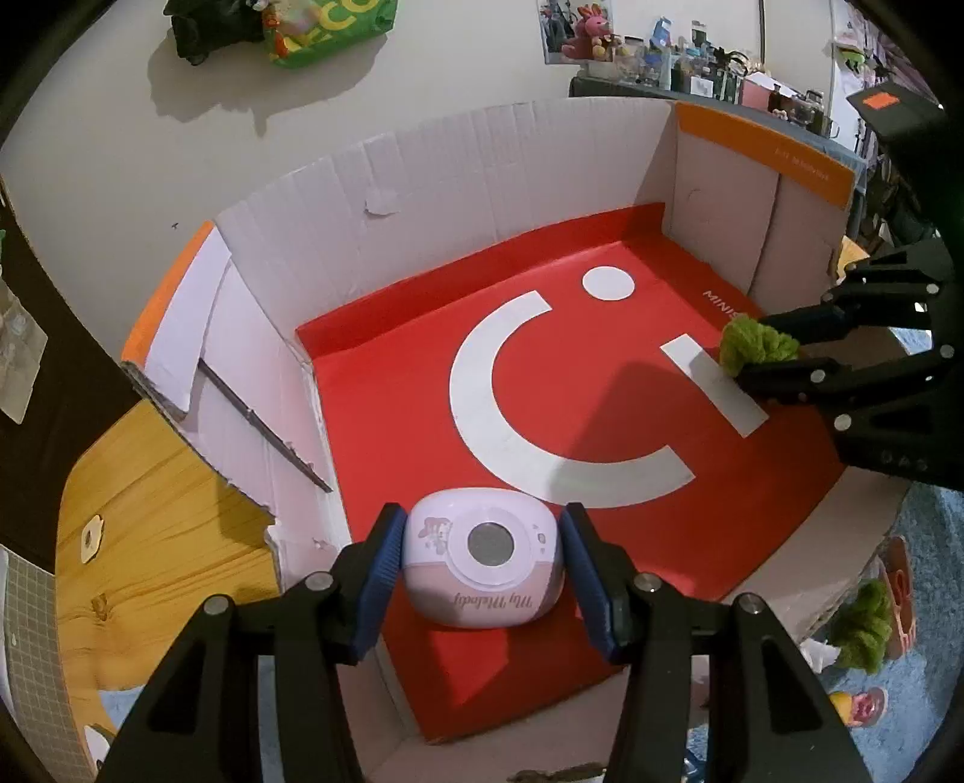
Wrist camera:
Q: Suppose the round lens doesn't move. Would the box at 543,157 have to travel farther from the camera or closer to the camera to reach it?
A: closer
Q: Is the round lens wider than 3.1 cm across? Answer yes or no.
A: No.
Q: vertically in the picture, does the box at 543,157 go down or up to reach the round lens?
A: down
